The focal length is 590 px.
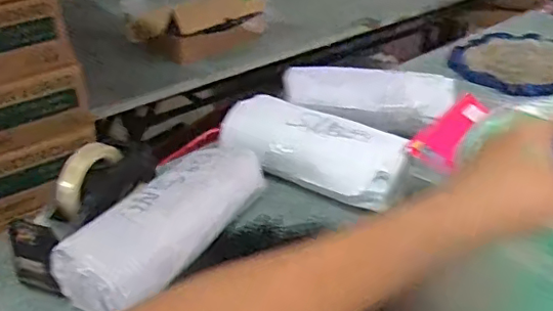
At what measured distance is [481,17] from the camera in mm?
2177

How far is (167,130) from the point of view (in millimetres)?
1678

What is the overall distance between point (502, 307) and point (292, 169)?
0.348 m

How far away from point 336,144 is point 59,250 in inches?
14.50

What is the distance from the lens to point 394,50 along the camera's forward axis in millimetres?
2080

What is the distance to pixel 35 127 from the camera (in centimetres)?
122.7

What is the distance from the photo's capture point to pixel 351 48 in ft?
6.498

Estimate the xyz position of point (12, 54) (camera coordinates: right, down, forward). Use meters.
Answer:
(-0.503, -0.192, 1.127)

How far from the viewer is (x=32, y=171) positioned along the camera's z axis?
129.5 cm

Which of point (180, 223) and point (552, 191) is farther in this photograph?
point (180, 223)

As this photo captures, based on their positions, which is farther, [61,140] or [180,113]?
[180,113]

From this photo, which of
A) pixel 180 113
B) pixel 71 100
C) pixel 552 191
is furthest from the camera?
pixel 180 113

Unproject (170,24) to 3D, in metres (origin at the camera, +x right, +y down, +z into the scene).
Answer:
(-0.270, -0.336, 1.508)

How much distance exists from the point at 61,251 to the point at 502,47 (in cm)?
89.5

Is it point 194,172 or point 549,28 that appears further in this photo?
point 549,28

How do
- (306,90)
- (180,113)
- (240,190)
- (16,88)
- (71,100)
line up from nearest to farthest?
(240,190), (306,90), (16,88), (71,100), (180,113)

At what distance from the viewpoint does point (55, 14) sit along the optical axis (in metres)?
1.238

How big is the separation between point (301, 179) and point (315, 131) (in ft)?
0.230

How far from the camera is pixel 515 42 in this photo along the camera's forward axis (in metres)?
1.164

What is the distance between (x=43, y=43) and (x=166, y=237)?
66.4cm

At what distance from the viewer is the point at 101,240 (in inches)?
26.32

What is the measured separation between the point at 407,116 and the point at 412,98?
0.028 meters

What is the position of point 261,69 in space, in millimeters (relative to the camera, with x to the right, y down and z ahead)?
(-44, -256, 1752)
